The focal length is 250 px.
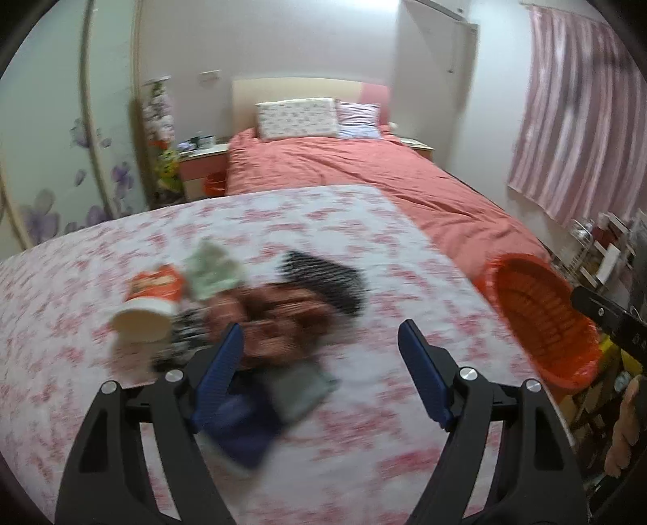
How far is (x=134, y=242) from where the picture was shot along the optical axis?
0.32 meters

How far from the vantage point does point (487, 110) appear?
1.96m

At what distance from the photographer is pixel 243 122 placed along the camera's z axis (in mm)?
1787

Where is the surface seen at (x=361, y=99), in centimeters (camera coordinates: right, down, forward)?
(36.5, -154.9, 195.5)

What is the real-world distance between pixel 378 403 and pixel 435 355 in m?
0.13

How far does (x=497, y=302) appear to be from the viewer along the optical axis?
0.28 m

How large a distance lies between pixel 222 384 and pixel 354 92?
247.3 centimetres

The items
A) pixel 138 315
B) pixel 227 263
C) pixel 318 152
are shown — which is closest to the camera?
pixel 138 315

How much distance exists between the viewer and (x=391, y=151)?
5.759 ft

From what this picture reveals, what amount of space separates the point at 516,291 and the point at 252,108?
2.15 m

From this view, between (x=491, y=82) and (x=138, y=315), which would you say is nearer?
(x=138, y=315)

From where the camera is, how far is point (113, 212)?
117.5 cm

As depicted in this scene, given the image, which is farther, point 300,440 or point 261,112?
point 261,112

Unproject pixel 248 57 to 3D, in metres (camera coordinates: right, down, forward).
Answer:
(-0.625, -1.745, 1.489)

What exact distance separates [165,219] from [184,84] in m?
2.00

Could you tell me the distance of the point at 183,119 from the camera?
5.398 feet

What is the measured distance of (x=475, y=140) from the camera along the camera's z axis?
2.27m
